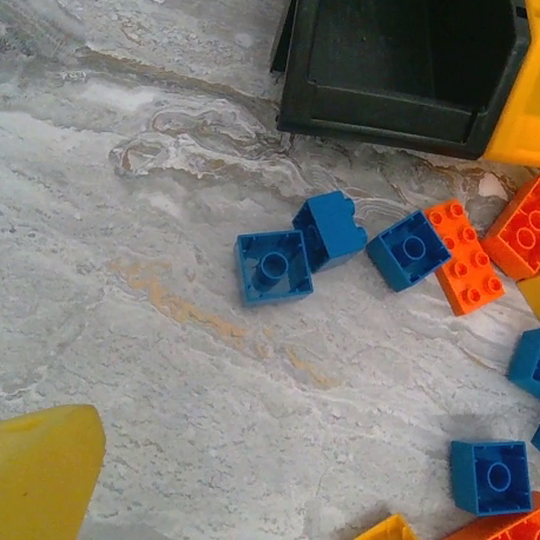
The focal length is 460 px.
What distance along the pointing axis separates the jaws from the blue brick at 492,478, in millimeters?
Roughly 91 millimeters.
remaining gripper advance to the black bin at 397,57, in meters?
Roughly 0.262 meters.
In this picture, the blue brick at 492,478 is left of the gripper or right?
Right.
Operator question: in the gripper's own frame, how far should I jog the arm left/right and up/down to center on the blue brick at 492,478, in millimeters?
Right: 80 millimeters / down: 126 millimeters.
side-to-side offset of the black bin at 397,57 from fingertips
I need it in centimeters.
Right: 4.3 centimeters.
